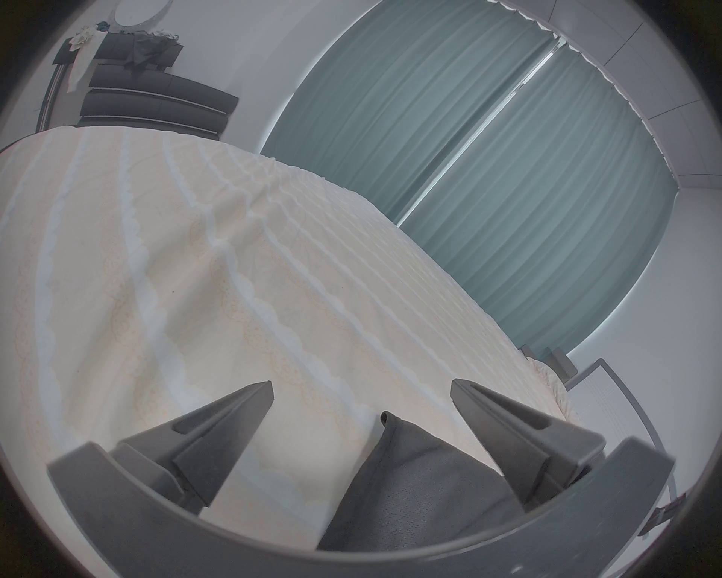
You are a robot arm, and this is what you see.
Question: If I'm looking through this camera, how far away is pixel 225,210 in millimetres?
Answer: Around 186 mm.

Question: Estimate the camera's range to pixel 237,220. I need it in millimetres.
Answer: Around 191 mm.

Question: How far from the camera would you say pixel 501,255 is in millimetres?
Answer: That's 1159 mm.

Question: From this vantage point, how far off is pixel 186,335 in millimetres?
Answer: 89 mm or so.

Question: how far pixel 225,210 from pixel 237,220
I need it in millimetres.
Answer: Roughly 20 mm in a straight line.

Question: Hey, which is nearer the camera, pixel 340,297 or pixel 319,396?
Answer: Pixel 319,396.

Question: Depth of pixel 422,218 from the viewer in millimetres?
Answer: Roughly 1285 mm.

